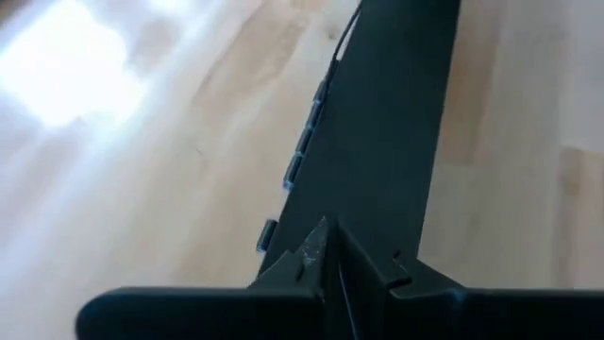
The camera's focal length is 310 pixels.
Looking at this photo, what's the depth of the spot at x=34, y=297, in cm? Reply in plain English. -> In this image, the depth of the spot at x=34, y=297 is roughly 14.4cm.
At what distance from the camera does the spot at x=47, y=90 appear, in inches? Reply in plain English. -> From the viewpoint of this photo, the spot at x=47, y=90 is 7.8in away.
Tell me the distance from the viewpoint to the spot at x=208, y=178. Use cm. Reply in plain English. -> The estimated depth of the spot at x=208, y=178 from the camera is 16.2cm.
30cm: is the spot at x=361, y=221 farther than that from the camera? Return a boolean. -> false
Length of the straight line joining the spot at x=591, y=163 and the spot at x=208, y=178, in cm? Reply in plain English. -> Straight-line distance, the spot at x=591, y=163 to the spot at x=208, y=178: 19.5cm.
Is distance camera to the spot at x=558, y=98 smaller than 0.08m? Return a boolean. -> false
